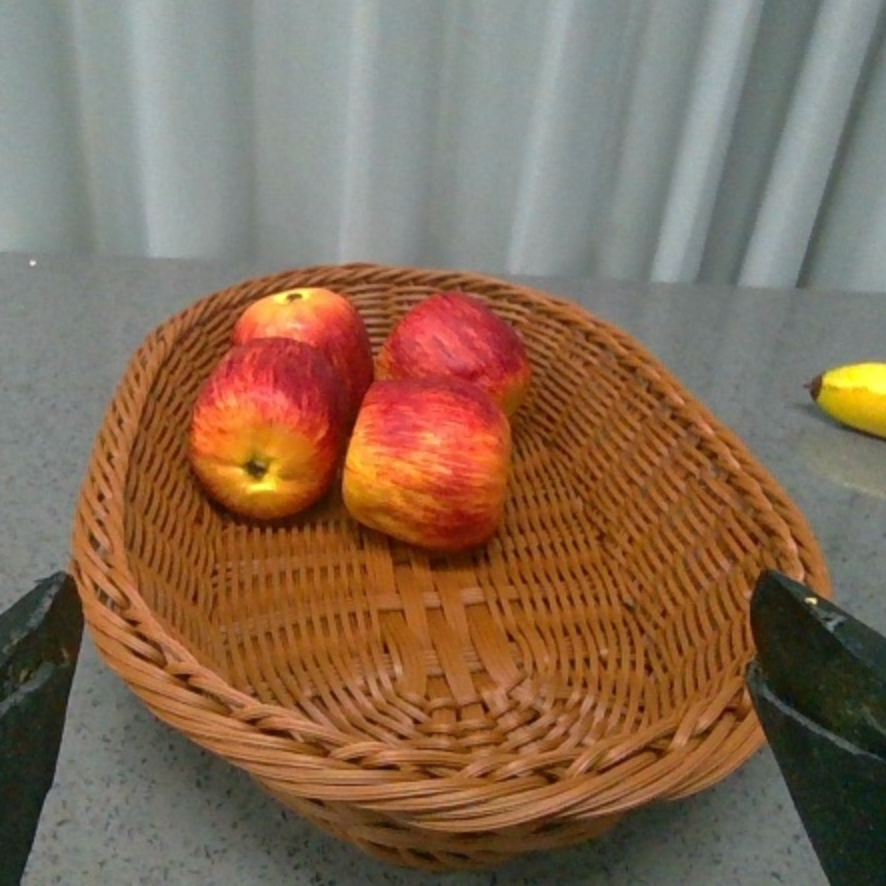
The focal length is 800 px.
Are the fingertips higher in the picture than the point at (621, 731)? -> Yes
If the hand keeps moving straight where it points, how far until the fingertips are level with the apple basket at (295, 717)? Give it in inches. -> 1.9 inches
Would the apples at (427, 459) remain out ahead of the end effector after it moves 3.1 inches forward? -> Yes
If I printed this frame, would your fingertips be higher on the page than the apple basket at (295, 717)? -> Yes
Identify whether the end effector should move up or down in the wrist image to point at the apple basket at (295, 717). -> Down
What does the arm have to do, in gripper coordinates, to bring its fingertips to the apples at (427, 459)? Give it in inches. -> 1.0 inches to the right, 3.5 inches down, 6.6 inches forward
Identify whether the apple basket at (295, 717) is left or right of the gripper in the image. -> Left
